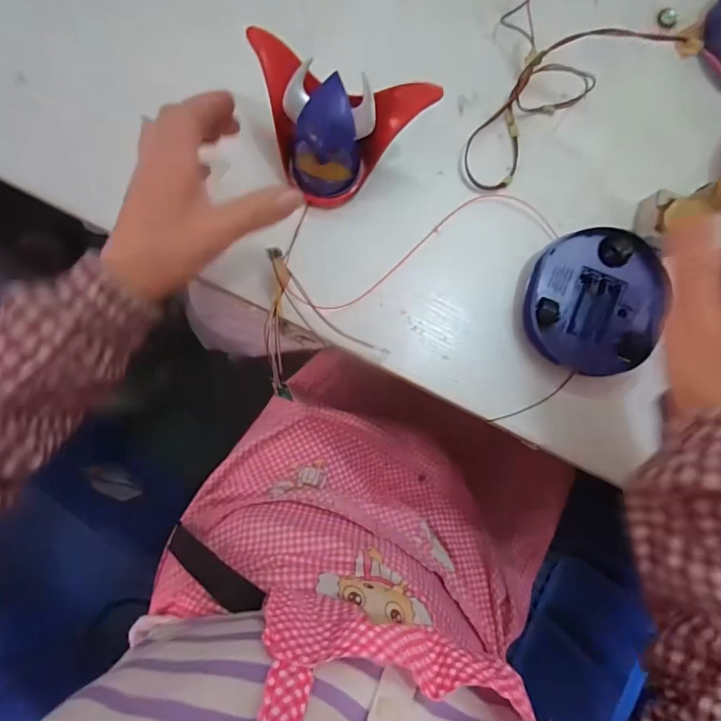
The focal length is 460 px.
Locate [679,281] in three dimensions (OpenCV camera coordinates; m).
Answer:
(0.171, -0.043, 0.246)

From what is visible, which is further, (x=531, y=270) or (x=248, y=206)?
(x=531, y=270)

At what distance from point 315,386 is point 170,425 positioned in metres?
0.628

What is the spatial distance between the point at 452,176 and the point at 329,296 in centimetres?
14.2

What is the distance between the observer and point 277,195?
27.9 centimetres

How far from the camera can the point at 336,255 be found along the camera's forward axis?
395 millimetres

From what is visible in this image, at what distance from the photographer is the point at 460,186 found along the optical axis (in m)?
0.380

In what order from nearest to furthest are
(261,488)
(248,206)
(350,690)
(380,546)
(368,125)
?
1. (350,690)
2. (248,206)
3. (368,125)
4. (380,546)
5. (261,488)

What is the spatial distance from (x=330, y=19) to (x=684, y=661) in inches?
20.73

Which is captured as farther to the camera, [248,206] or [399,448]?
[399,448]

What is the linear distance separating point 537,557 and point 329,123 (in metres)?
0.503

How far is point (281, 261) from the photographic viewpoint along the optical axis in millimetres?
344

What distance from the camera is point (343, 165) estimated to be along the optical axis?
33.7cm

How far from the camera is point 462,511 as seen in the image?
0.529 metres

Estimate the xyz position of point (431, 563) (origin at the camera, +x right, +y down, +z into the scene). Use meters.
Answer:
(0.071, 0.202, 0.457)

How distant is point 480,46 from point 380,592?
45.1 centimetres

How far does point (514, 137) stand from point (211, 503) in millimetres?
450

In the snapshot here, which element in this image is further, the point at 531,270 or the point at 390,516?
the point at 390,516

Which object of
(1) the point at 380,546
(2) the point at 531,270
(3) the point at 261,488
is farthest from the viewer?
(3) the point at 261,488

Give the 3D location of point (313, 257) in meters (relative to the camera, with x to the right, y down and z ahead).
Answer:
(-0.039, -0.086, 0.384)

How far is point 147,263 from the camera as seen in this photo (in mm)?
254

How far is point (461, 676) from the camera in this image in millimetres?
243

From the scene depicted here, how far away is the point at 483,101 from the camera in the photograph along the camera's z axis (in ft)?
1.248
